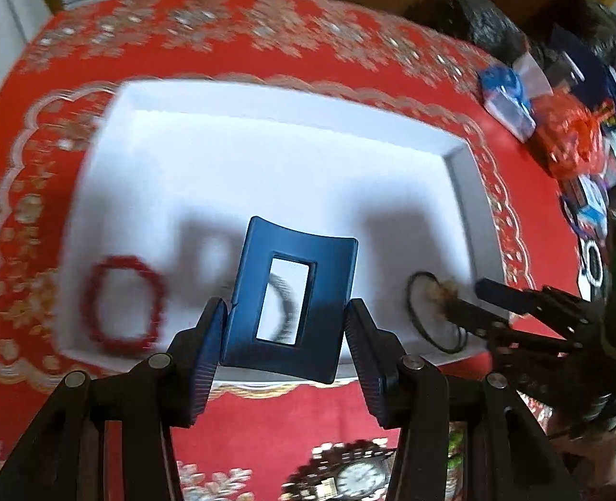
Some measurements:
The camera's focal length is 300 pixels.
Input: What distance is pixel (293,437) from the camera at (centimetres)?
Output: 17.3 cm.
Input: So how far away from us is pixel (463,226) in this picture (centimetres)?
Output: 27.4 cm.
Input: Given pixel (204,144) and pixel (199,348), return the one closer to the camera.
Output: Pixel (199,348).
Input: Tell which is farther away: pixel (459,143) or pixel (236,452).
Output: Pixel (459,143).
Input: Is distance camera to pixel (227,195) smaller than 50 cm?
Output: Yes.
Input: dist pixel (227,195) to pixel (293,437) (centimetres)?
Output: 18.0 cm.
